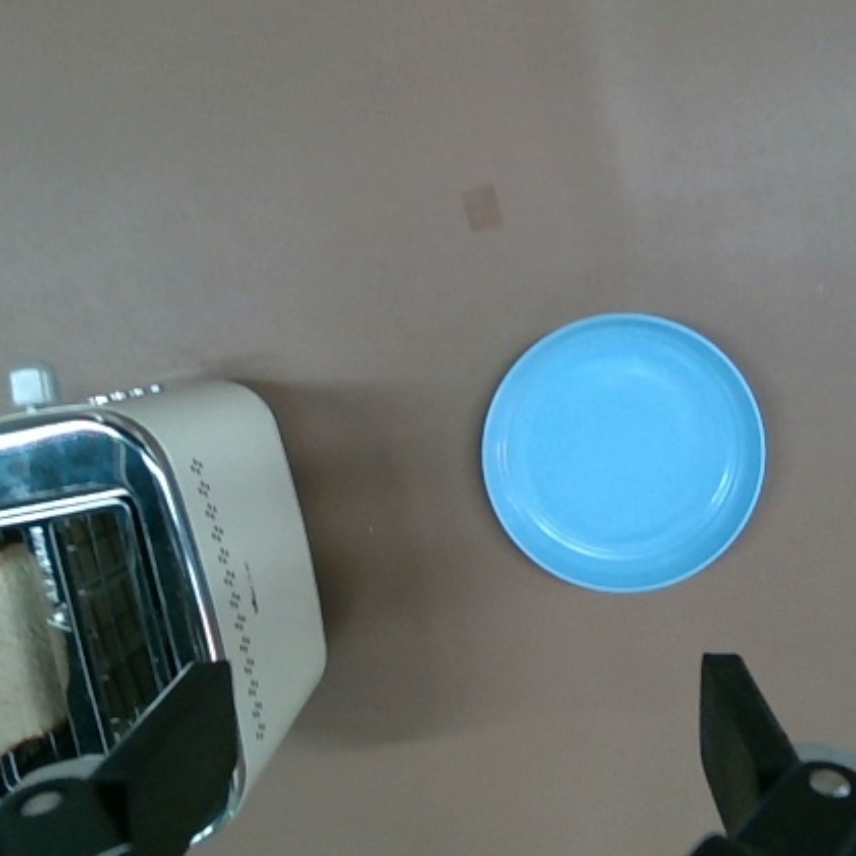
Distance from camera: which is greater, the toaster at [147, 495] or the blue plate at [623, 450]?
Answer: blue plate
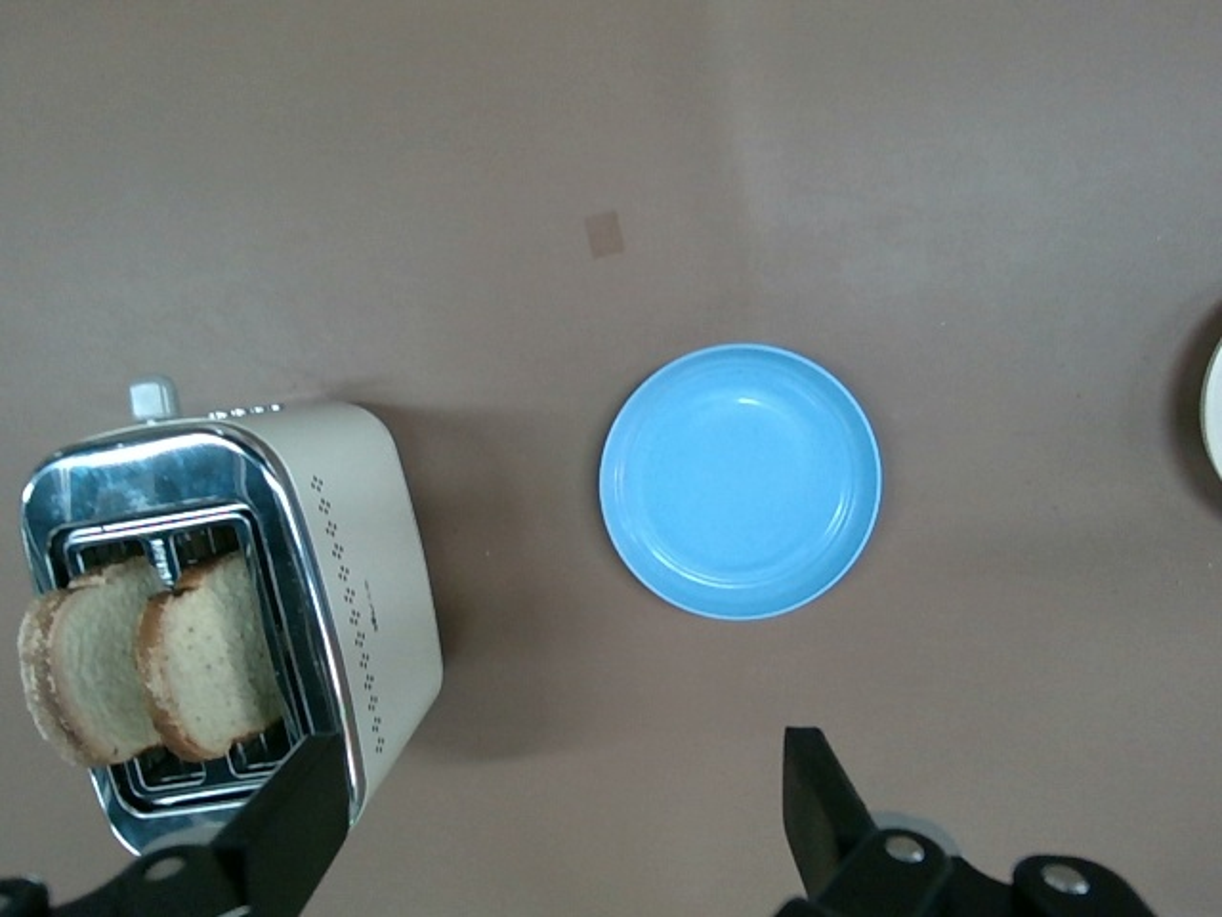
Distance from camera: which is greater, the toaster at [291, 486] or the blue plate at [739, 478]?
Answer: blue plate
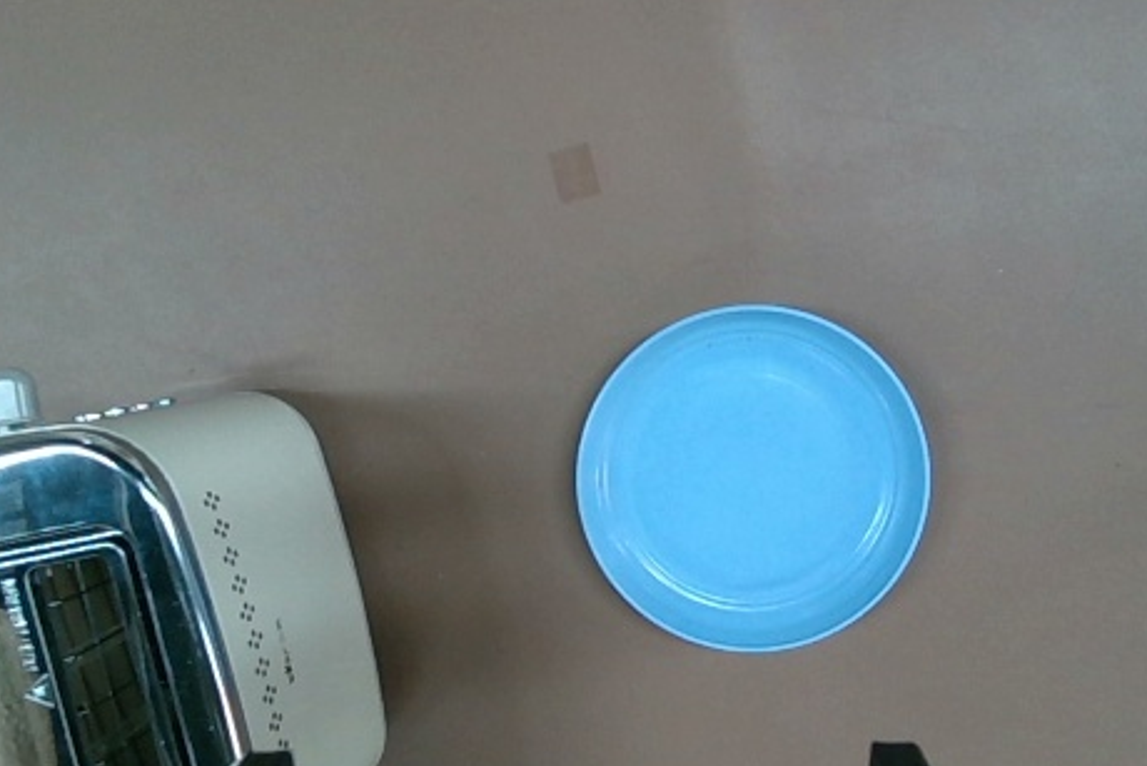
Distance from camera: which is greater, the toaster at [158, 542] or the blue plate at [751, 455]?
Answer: blue plate
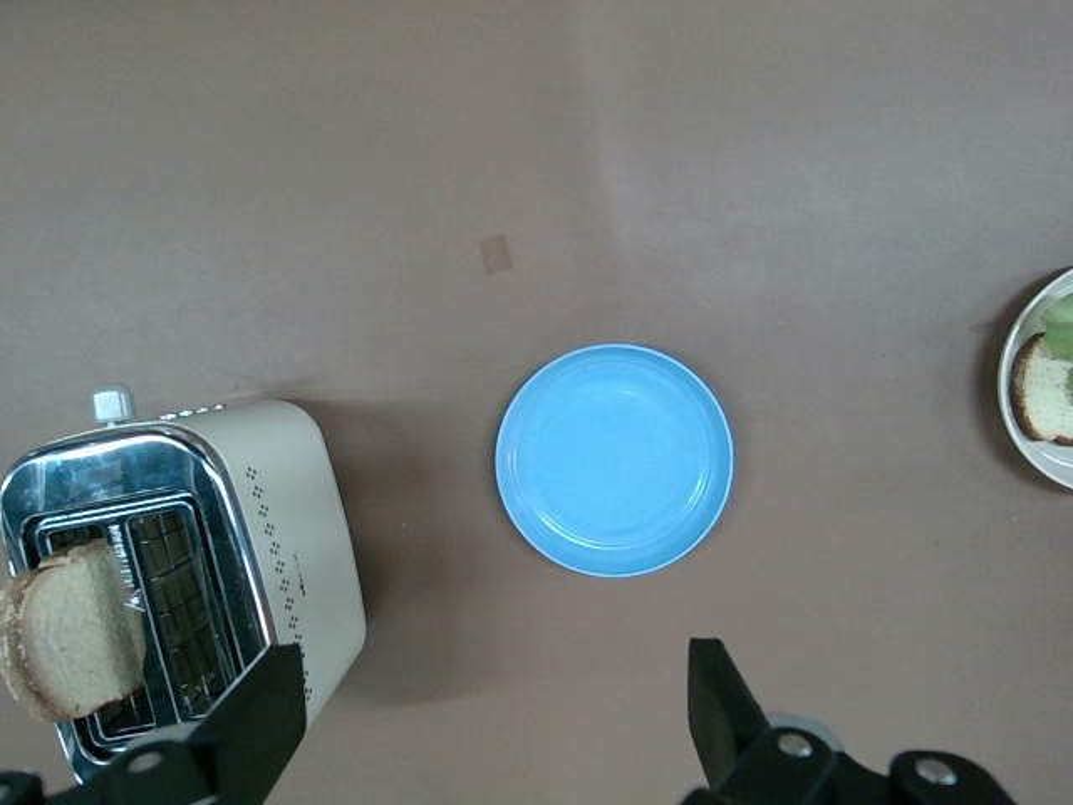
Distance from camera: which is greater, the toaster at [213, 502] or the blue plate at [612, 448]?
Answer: blue plate
